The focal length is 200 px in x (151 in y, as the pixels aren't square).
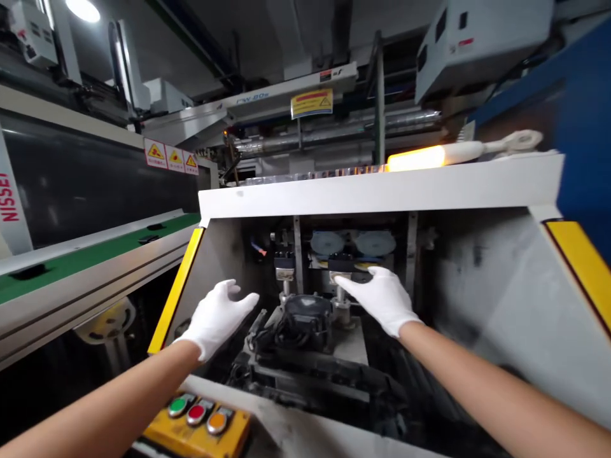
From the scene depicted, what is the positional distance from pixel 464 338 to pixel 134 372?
886 millimetres

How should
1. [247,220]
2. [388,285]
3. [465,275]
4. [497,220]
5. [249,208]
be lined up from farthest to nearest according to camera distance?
1. [247,220]
2. [465,275]
3. [497,220]
4. [249,208]
5. [388,285]

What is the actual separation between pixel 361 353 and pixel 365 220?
1.830 ft

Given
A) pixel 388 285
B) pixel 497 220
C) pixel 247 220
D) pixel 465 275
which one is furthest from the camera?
pixel 247 220

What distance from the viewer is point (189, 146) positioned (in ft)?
5.84

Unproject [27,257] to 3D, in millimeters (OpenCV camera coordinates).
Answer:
(-864, 121, 456)

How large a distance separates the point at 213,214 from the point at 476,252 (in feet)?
2.39

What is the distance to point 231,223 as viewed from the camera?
70.2 centimetres

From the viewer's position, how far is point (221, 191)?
0.50m

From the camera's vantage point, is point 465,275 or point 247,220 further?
point 247,220

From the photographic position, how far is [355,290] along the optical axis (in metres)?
0.38

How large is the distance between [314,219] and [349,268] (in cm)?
49.2

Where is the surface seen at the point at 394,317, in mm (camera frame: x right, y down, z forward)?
(122, 168, 322)

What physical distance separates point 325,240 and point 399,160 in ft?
0.97

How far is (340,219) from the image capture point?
894 mm

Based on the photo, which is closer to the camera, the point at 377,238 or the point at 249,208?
the point at 249,208

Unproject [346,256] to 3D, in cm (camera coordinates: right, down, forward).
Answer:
(8.3, 8.1, 46.8)

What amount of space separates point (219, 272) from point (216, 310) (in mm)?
399

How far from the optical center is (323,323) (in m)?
0.39

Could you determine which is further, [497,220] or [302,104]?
[302,104]

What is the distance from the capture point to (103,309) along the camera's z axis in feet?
1.11

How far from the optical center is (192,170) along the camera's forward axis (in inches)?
49.42

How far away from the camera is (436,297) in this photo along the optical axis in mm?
916
